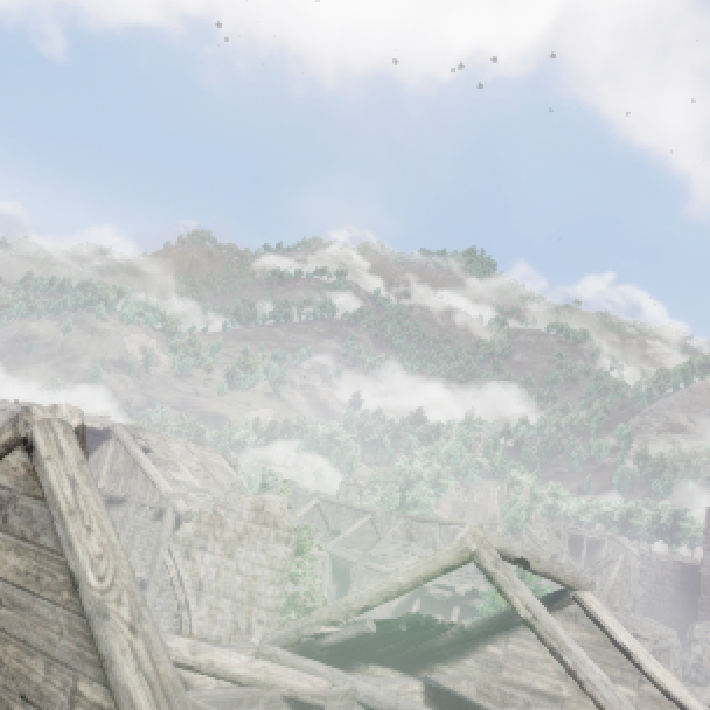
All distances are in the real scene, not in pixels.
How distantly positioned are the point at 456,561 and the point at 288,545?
5.45m

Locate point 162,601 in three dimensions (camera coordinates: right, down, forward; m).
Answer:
(-8.17, 10.33, 32.36)

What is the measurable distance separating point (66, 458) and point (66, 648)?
1576mm

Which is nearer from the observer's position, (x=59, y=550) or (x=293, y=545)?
(x=59, y=550)

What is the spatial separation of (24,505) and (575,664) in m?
9.40

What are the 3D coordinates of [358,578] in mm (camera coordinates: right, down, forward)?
(147, 13304, 46164)

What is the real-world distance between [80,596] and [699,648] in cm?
5070

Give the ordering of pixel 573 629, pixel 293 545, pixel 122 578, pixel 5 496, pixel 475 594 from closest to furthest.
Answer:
pixel 122 578
pixel 5 496
pixel 573 629
pixel 293 545
pixel 475 594

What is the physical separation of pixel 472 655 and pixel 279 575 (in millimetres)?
4962

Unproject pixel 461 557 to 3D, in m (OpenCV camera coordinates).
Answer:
(1.94, 3.69, 14.15)

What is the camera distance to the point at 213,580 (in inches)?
729

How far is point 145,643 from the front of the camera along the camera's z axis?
549 cm

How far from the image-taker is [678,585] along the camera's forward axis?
206ft

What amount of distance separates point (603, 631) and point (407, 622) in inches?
171

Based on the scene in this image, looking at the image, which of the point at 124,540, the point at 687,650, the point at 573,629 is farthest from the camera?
the point at 687,650

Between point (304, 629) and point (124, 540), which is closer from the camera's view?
point (304, 629)

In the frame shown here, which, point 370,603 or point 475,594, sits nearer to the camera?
point 370,603

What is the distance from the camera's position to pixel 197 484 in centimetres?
3587

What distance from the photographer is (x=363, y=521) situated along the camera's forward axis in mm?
51353

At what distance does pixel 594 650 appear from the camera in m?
17.0

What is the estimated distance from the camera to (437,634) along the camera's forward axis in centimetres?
1792

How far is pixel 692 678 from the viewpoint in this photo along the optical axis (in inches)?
1837

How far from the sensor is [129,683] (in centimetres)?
527
